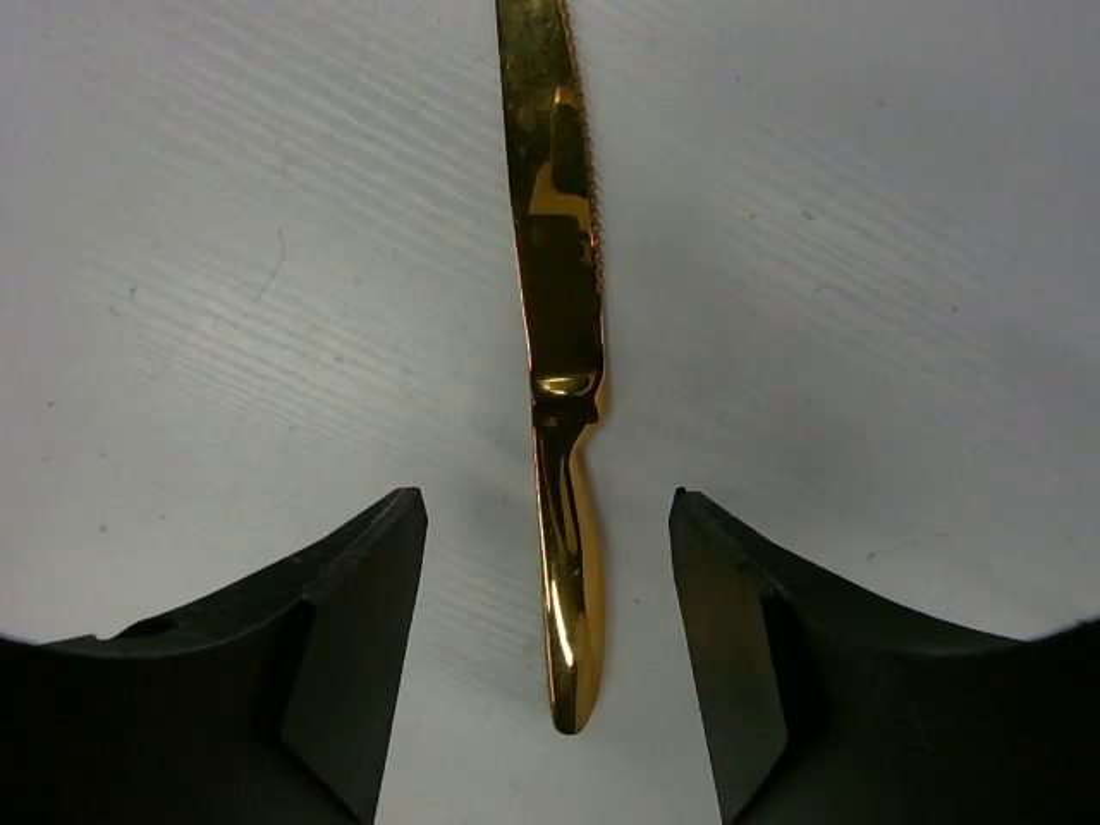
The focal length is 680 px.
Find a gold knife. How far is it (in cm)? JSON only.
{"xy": [543, 112], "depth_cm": 14.3}
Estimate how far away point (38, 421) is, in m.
0.18
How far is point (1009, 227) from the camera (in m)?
0.14
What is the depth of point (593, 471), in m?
0.17
